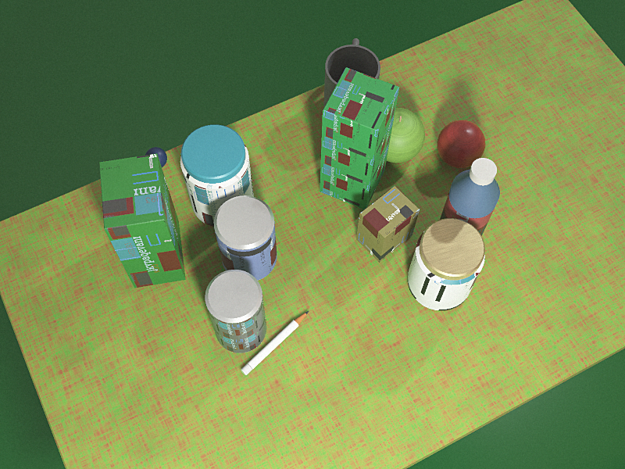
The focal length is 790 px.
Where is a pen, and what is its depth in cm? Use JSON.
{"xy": [273, 345], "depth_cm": 99.7}
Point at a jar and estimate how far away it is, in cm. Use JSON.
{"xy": [215, 169], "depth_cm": 96.5}
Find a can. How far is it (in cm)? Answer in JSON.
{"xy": [237, 310], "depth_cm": 89.8}
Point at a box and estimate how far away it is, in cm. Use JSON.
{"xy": [356, 137], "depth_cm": 94.4}
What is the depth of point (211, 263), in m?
1.056
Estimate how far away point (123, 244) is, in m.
0.922
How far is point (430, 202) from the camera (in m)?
1.099
